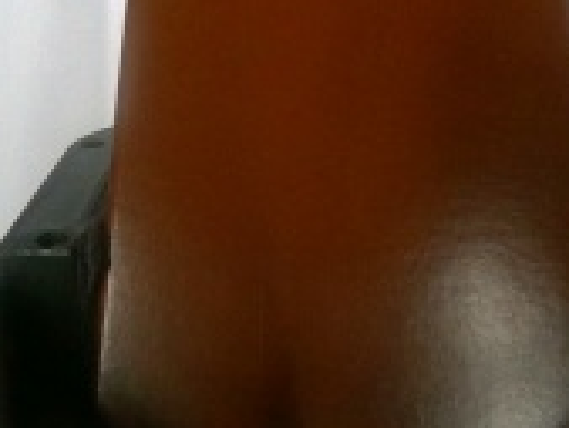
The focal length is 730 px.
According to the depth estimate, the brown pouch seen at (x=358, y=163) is 73 millimeters from the camera.
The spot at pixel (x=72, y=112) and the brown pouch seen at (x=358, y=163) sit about 137 millimeters from each other.
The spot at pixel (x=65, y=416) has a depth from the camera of 79 millimeters.
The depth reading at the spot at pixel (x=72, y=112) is 192 millimeters.
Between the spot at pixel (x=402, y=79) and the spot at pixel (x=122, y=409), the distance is 43 millimeters.
